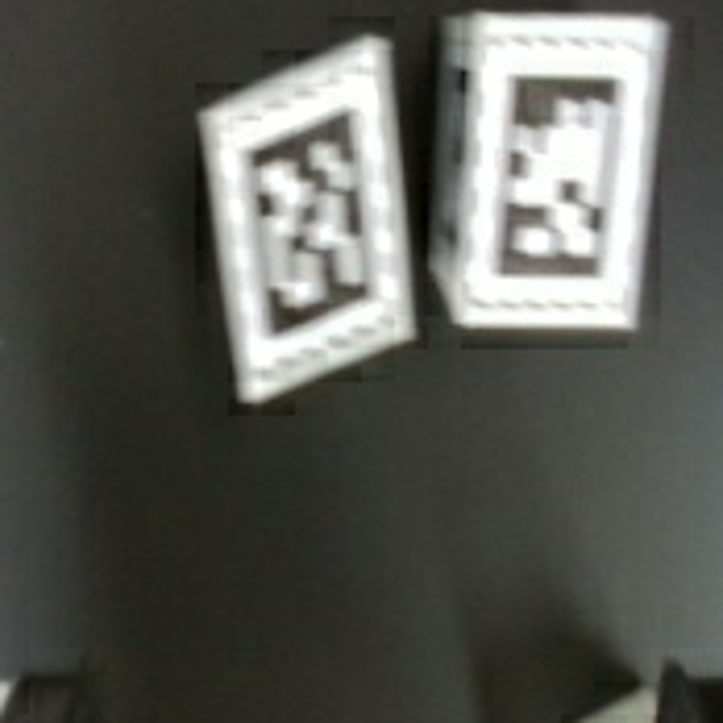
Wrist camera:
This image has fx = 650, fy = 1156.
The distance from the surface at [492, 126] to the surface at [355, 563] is 0.07 m.
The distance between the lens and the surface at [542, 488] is 0.16 m.
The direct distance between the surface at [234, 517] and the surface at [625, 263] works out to 0.09 m.
